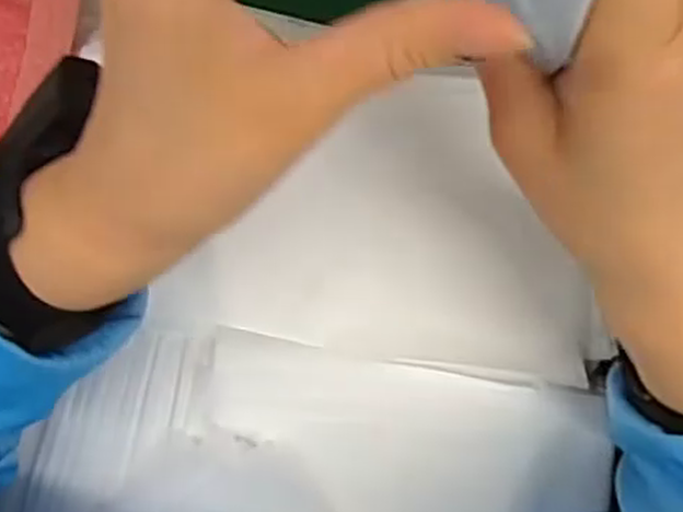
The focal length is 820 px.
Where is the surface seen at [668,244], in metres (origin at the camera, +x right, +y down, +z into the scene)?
(0.092, -0.005, 0.271)

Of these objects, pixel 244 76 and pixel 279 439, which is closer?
pixel 244 76

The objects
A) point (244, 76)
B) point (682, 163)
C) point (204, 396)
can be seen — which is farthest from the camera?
point (204, 396)

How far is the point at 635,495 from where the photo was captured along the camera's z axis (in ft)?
1.23

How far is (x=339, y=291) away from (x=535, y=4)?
16.9 cm

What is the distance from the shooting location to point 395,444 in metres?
0.38

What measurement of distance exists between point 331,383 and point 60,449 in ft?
0.41

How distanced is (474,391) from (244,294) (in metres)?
0.11

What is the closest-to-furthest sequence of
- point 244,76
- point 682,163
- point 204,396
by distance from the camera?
point 244,76 < point 682,163 < point 204,396

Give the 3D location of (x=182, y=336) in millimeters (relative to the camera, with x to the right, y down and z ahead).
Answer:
(-72, 36, 363)

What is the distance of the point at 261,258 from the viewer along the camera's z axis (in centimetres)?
36.4

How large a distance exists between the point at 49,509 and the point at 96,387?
58 millimetres

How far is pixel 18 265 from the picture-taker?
0.777ft

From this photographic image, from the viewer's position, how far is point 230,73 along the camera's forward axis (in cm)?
19.6

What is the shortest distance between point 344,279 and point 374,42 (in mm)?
182

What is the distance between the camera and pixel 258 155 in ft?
0.69

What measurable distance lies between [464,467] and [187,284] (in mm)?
144

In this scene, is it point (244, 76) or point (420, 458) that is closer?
point (244, 76)

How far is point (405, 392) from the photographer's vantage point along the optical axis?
38.0cm

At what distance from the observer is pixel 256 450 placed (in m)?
0.36

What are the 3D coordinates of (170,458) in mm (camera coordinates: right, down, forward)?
(-75, 88, 356)

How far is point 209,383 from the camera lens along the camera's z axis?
14.23 inches
